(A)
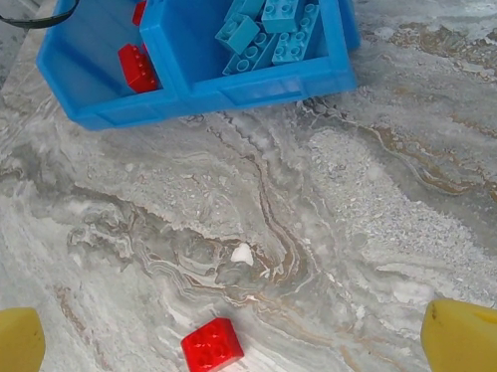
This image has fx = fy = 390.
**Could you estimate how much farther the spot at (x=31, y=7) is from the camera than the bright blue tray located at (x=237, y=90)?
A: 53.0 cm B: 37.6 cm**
B

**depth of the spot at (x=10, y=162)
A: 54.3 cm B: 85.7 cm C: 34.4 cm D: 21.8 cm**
A

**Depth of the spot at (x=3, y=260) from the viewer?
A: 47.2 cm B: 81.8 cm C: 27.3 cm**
A

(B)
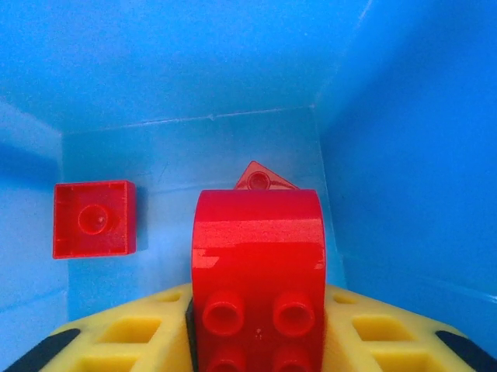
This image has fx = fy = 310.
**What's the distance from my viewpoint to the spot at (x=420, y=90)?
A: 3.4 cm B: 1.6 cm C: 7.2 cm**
C

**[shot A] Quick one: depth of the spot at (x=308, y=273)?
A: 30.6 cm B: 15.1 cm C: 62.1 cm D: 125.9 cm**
A

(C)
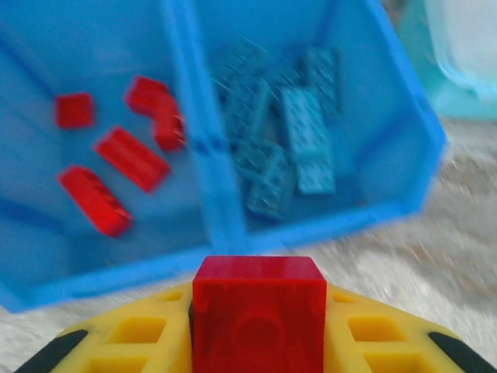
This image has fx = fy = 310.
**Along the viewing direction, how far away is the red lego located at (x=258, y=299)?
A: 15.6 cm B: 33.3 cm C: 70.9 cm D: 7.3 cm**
D

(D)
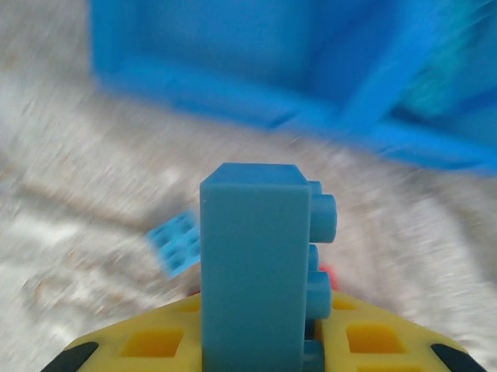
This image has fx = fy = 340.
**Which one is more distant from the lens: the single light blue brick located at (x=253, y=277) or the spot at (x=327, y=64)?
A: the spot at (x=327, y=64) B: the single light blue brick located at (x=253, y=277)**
A

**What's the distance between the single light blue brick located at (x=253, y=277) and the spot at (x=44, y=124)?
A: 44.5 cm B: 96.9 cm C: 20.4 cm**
C

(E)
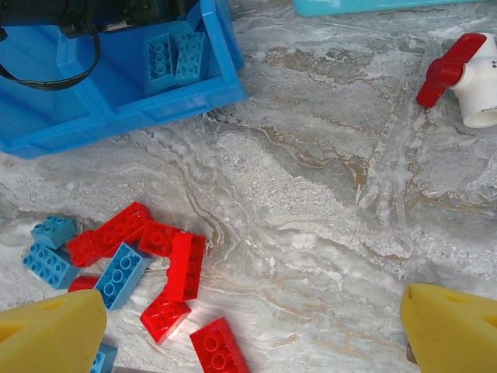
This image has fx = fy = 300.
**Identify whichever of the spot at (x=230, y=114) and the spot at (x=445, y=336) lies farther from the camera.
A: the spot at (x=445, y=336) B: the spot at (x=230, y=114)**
B

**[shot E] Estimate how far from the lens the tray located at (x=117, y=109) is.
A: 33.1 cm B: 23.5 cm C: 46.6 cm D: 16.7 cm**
A

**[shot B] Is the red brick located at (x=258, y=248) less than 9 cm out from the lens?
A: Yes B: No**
A

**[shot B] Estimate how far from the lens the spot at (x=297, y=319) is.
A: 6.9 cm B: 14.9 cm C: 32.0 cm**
A

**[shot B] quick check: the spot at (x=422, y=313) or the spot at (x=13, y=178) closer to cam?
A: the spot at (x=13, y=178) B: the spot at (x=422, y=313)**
B

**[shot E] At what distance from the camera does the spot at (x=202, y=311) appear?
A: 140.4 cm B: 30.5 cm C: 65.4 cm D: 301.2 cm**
B

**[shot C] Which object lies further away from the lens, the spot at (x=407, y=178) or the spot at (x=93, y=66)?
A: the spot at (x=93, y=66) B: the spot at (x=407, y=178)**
A

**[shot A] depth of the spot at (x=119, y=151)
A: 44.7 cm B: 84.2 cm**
A

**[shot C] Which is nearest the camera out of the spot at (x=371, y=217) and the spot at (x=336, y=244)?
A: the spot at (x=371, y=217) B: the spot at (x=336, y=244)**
A

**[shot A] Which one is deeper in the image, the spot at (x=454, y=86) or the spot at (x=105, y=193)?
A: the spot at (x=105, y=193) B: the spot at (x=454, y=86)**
A

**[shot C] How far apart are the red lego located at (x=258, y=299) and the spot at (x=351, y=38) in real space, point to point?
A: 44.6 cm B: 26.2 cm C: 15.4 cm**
B

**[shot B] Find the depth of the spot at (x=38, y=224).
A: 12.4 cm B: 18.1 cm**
A

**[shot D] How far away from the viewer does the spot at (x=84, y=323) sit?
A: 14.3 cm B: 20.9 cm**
B

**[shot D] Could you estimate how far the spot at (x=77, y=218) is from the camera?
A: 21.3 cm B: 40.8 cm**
A

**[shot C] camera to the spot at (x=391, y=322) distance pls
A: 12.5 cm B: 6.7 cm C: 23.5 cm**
B

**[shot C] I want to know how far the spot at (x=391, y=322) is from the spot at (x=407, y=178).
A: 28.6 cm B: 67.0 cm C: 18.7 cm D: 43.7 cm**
C

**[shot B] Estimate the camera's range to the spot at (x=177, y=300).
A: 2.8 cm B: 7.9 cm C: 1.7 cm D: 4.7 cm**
B

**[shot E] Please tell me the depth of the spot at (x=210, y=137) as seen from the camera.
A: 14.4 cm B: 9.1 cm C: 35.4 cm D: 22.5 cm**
C

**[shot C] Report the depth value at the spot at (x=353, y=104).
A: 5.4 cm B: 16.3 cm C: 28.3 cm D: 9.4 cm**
C

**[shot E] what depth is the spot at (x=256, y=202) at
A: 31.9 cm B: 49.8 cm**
A

